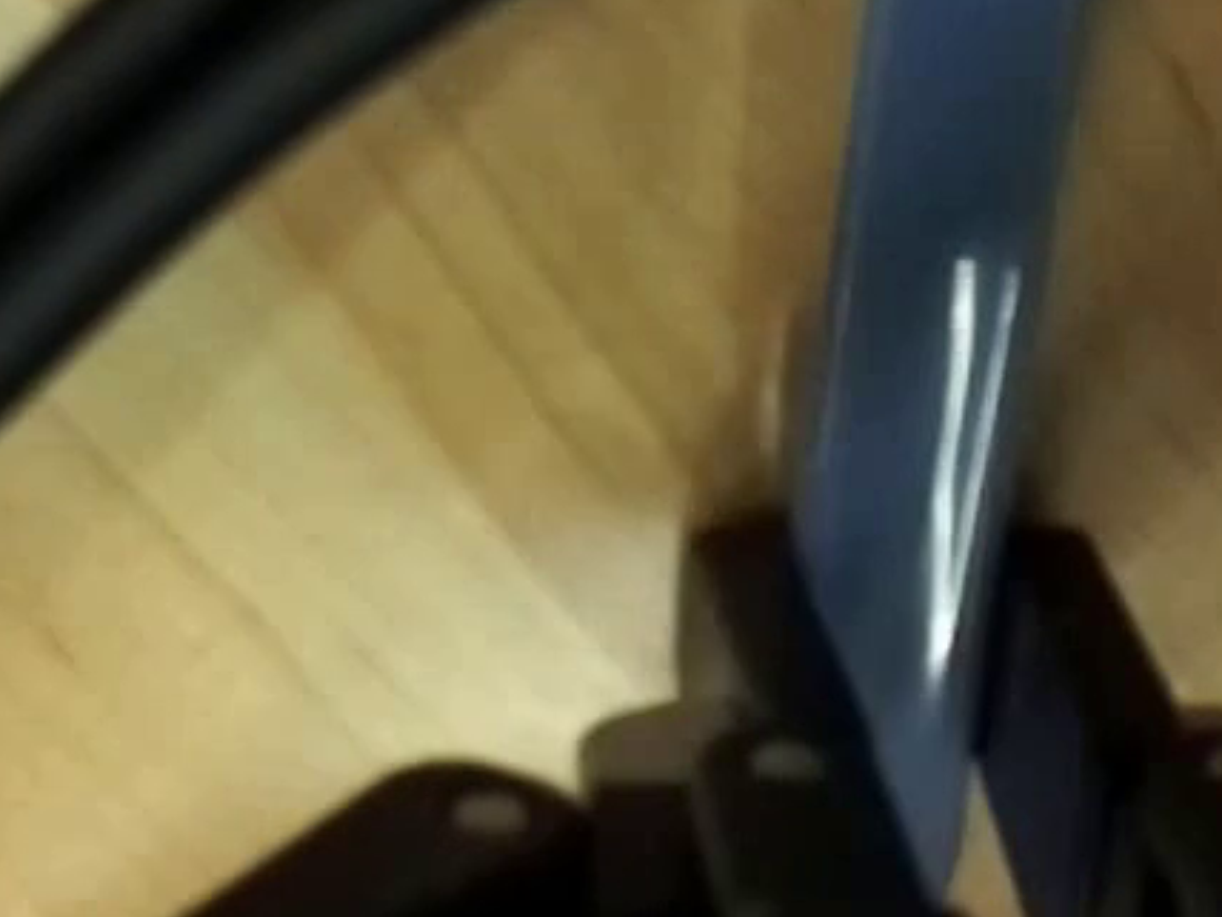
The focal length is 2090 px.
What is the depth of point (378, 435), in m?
0.175
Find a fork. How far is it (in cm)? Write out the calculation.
Position in the image: (975, 67)
Edges: (832, 241), (1046, 275)
Span in the image = sqrt((1046 - 832)**2 + (275 - 241)**2) = 217 px
Real span ~ 1.6 cm
Depth = focal length * real span / span in the image = 2090 * 1.6 / 217 = 15.4 cm
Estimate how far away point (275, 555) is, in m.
0.180
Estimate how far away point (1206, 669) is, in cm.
18.0
